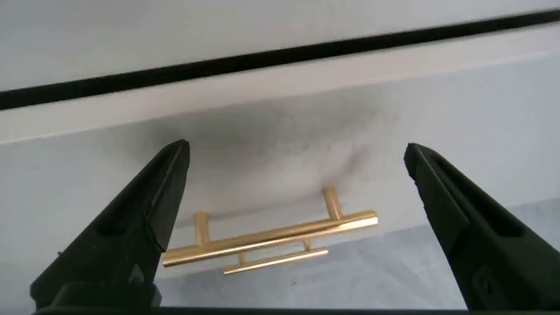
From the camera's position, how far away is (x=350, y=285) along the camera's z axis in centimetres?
50.6

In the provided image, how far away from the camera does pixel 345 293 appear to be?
20.45 inches
